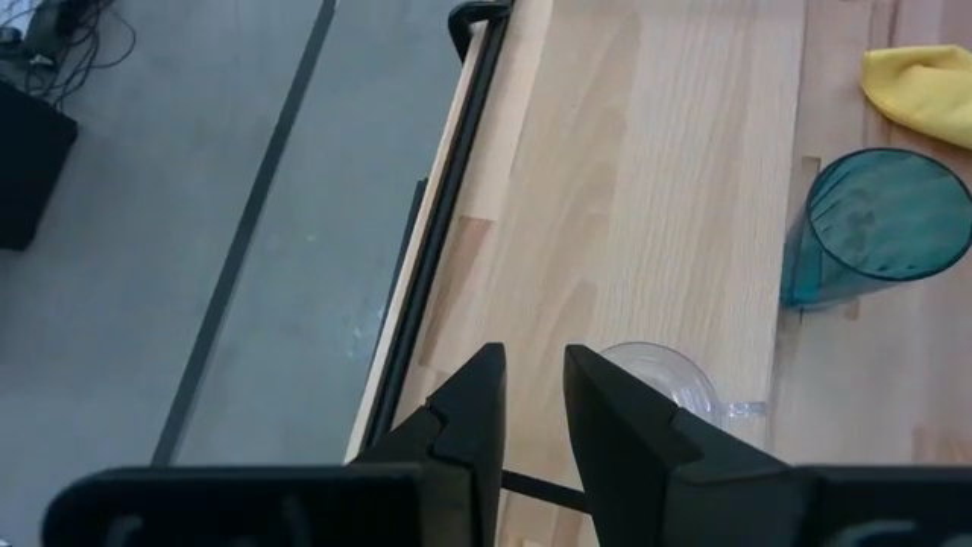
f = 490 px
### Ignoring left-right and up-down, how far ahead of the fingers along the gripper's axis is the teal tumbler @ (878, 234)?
About 11.4 in.

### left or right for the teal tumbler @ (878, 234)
Right.

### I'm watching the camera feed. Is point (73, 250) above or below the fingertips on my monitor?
Above.

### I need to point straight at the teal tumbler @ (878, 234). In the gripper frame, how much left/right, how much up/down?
12.0 in right; 1.8 in down.

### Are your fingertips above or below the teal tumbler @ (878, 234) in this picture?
Below.

